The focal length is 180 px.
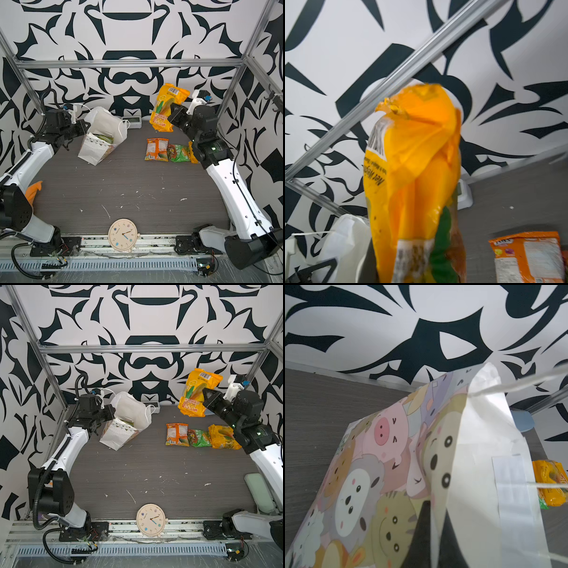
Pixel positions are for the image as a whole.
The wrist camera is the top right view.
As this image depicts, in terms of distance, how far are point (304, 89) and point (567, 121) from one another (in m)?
0.697

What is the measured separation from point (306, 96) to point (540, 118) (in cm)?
63.1

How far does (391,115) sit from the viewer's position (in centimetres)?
8.6

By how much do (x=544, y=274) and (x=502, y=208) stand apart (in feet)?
0.537

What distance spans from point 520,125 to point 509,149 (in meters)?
0.080

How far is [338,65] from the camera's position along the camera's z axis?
425 mm

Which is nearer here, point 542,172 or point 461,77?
point 461,77

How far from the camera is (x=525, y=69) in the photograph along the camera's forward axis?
1.466 feet

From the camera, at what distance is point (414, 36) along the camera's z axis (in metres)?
0.393

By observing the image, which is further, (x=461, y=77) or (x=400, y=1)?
(x=461, y=77)

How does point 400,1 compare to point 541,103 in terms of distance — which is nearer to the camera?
point 400,1

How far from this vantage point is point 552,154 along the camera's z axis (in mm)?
562

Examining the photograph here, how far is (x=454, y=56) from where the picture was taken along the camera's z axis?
425mm

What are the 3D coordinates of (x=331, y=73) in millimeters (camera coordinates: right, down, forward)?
(-243, -164, 435)

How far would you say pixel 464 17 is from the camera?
36.4 cm

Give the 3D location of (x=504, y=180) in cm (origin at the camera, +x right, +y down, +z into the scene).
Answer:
(22.2, 10.9, 57.6)

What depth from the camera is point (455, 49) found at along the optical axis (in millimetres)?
416
